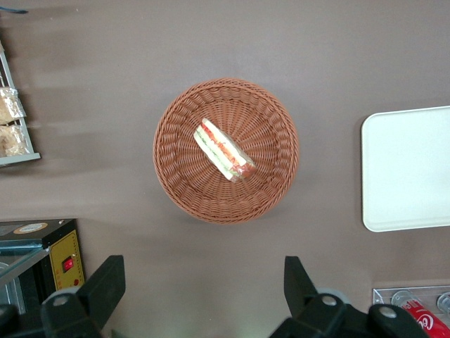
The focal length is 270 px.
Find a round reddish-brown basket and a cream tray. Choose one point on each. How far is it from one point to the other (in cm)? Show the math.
Round reddish-brown basket: pixel (176, 177), depth ≈ 58.9 cm
Cream tray: pixel (408, 169), depth ≈ 59.5 cm
Difference in the image plane ≈ 50.6 cm
Depth difference = 59.5 − 58.9 = 0.6 cm
Distance = √(difference in the image plane² + depth difference²) = √(50.6² + 0.6²) = 50.6 cm
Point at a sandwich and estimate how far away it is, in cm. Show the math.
Pixel: (221, 149)
Opposite edges: (211, 161), (232, 141)
Apparent size = √((232 − 211)² + (161 − 141)²) = 29 px
True size ≈ 5.3 cm
Distance = focal length × true size / apparent size = 270 × 5.3 / 29 = 49.3 cm
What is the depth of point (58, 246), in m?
0.562
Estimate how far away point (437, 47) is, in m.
0.551
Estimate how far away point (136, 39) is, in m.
0.563
